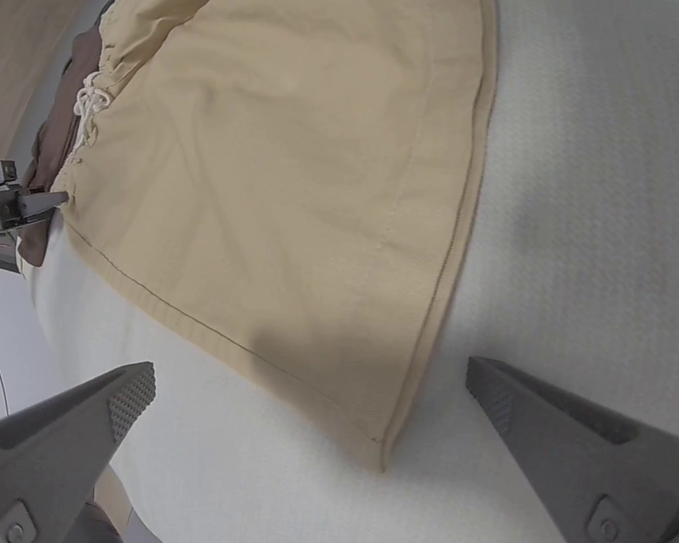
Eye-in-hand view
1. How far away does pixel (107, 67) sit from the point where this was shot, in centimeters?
Depth: 26.4 centimeters.
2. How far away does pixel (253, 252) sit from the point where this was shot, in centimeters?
Depth: 14.7 centimeters.
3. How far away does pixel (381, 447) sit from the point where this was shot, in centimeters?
Depth: 10.1 centimeters.
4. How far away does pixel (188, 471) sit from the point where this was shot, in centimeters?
Depth: 14.9 centimeters.
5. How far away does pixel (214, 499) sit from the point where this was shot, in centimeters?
Depth: 13.6 centimeters.
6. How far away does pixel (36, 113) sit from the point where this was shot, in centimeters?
Depth: 63.6 centimeters.
